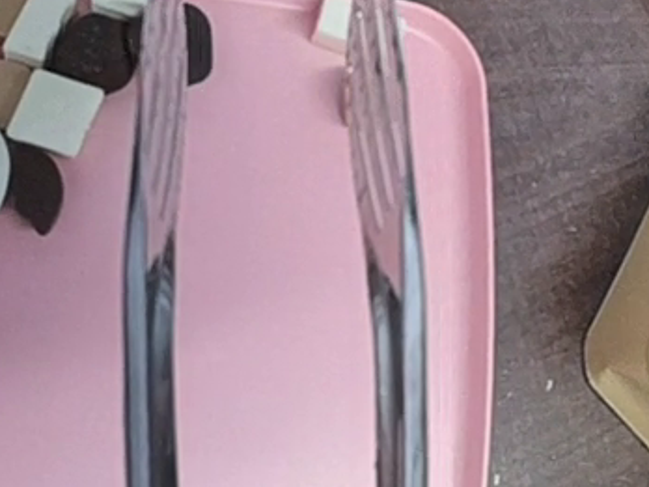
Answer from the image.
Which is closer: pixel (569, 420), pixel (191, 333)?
Pixel (191, 333).

